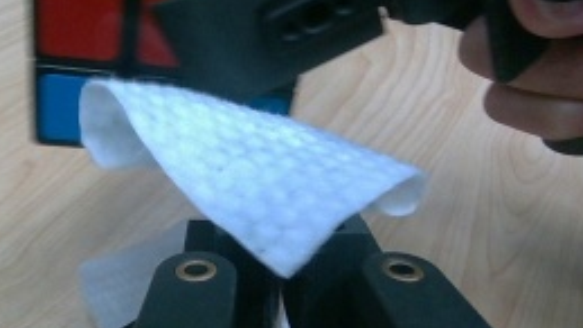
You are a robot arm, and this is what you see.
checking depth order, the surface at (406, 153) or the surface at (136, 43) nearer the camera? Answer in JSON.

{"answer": "surface at (136, 43)"}

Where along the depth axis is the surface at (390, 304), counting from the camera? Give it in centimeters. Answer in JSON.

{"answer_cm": 6.7}

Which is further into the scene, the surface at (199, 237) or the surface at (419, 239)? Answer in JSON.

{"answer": "surface at (419, 239)"}

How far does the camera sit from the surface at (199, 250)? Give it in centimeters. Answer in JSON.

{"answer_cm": 8.5}

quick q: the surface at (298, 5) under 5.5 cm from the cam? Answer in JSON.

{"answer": false}

